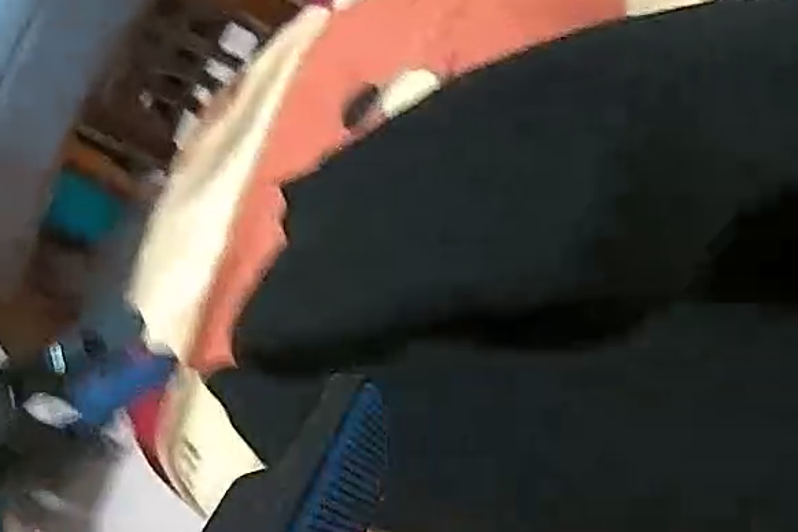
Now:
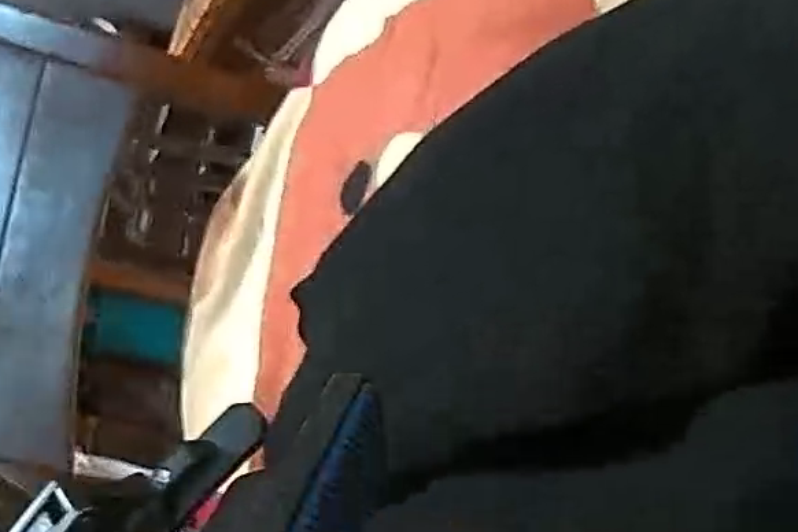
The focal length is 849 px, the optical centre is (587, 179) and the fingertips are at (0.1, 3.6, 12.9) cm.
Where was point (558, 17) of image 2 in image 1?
[590, 9]
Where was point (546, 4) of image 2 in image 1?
out of view
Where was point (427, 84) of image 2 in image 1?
[448, 34]
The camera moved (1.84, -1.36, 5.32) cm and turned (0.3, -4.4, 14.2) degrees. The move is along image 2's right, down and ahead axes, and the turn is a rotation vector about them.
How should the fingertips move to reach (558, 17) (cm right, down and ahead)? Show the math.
Match in image 1: (590, 9)
Lens distortion: small
Corrected for the turn = (590, 9) rotated by (-0.3, 4.4, -14.2) degrees = (613, 10)
Parallax in x = 613 - 558 = 55 px
Pixels from centre = 613 - 587 = 26 px
Depth = (focal length × move right - pixels from centre × move ahead) / parallax = (849 × 1.84 - 26 × 5.32) / 55 = (1562.16 - 138.32) / 55 = 1423.84 / 55 = 25.9 cm
Right of the camera = (x - centre x) × depth / focal length = (558 - 587) × 25.9 / 849 = -0.9 cm
Down from the camera = (y - centre y) × depth / focal length = (17 - 179) × 25.9 / 849 = -4.9 cm
Offset = (right, down, depth) - fingertips = (-0.9, -4.9, 25.9) - (0.1, 3.6, 12.9) = (-1.0, -8.5, 13.0) cm
Between the fingers? no
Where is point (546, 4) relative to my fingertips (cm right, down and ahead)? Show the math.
Match in image 1: out of view, so can't triangulate
Depth ≈ 26.3 cm
Right of the camera = (x - centre x) × depth / focal length = (546 - 587) × 26.3 / 849 = -1.3 cm
Down from the camera = (y - centre y) × depth / focal length = (4 - 179) × 26.3 / 849 = -5.4 cm
Offset = (right, down, depth) - fingertips = (-1.3, -5.4, 26.3) - (0.1, 3.6, 12.9) = (-1.4, -9.0, 13.4) cm
Between the fingers? no
